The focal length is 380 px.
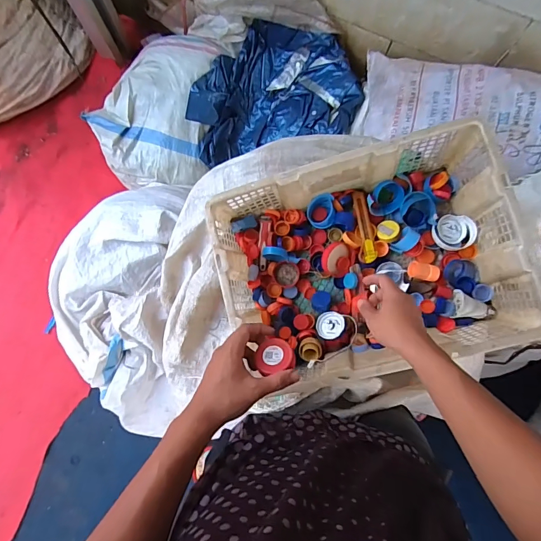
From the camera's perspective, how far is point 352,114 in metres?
1.14

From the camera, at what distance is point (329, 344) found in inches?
29.68

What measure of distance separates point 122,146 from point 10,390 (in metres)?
1.00

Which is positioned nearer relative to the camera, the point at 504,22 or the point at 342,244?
the point at 342,244

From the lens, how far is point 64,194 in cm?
154.4

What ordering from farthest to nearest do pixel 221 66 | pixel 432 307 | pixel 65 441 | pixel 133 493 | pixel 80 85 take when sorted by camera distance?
pixel 80 85 → pixel 65 441 → pixel 221 66 → pixel 432 307 → pixel 133 493

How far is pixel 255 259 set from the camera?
778 millimetres

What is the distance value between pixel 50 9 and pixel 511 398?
2.18 metres

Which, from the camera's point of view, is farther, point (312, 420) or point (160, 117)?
point (160, 117)

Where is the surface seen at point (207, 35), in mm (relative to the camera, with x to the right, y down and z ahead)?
(-212, -793, 1275)

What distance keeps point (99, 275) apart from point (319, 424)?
2.263 ft

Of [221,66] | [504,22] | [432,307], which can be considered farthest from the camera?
[221,66]

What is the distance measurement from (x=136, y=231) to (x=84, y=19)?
936 millimetres

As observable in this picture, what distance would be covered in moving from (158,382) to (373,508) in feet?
2.62

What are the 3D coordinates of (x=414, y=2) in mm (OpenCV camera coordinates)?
(371, -694, 990)

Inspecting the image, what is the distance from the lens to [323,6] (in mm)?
1111

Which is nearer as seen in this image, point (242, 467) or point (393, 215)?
point (242, 467)

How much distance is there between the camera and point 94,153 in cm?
159.7

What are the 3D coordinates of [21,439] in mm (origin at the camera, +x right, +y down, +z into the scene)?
(-883, 598, 1342)

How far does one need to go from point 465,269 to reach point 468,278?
0.055ft

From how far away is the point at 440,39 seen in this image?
3.473 feet

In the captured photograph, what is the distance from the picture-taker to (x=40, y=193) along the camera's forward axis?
4.903ft

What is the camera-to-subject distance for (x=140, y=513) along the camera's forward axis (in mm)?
390
